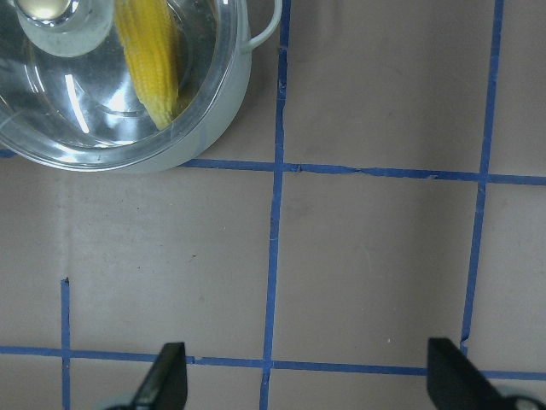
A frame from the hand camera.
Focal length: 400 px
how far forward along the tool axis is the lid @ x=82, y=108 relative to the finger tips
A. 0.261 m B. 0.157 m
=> A.
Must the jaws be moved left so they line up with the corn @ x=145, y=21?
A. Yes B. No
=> A.
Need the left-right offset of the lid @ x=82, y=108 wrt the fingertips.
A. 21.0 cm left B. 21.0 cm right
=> A.
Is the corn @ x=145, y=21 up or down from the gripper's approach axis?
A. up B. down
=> A.
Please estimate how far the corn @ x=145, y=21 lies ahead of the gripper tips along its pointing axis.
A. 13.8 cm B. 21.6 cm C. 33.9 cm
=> B.
